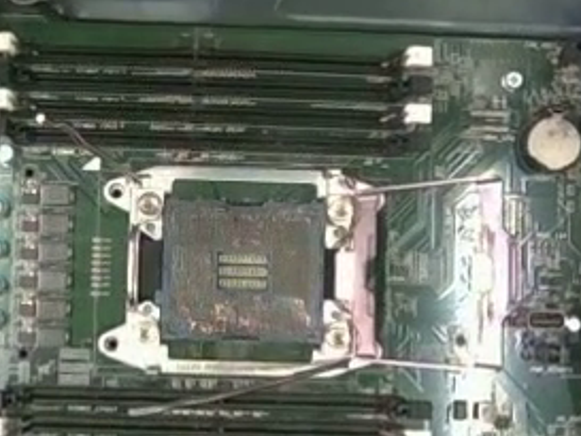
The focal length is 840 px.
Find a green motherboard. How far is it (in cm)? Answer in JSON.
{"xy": [145, 249], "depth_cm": 31.0}
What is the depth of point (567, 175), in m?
0.32
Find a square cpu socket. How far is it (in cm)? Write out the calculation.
Pixel: (241, 264)
Edge pixels: (164, 267), (323, 274)
Size in pixels = √((323 − 164)² + (274 − 267)²) = 159 px
Actual size ≈ 5.8 cm
Depth = focal length × actual size ÷ size in pixels = 840 × 5.8 ÷ 159 = 30.6 cm
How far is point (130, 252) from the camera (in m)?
0.31
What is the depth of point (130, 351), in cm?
30.9
